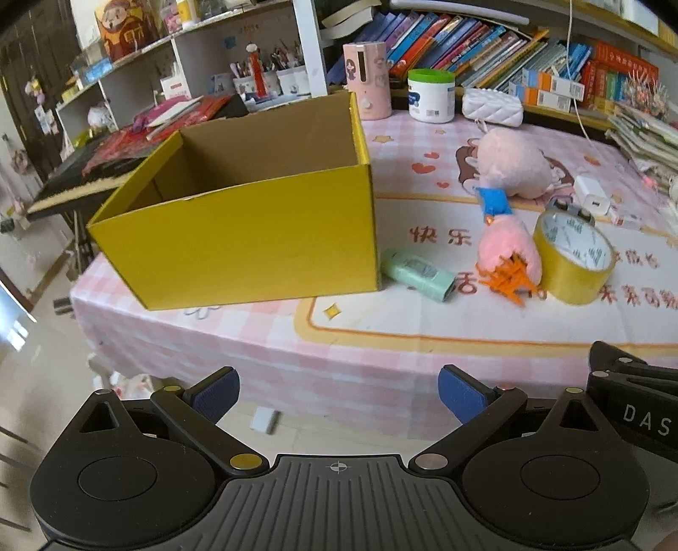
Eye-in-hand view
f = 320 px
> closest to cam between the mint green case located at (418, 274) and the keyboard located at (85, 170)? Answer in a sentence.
The mint green case is closer to the camera.
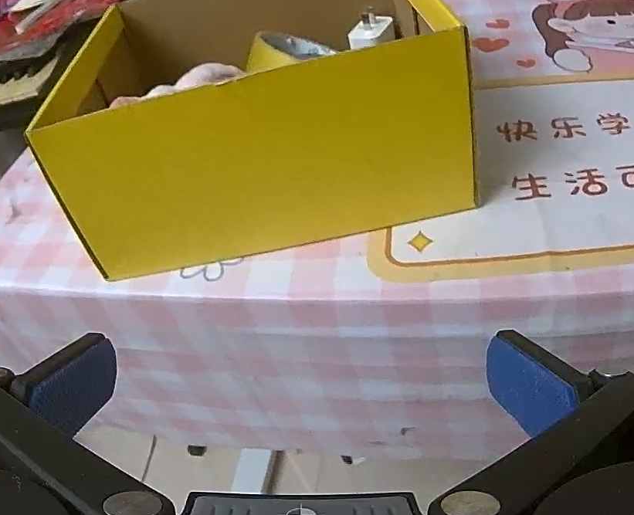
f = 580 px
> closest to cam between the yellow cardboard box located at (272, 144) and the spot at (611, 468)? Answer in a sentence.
The spot at (611, 468) is closer to the camera.
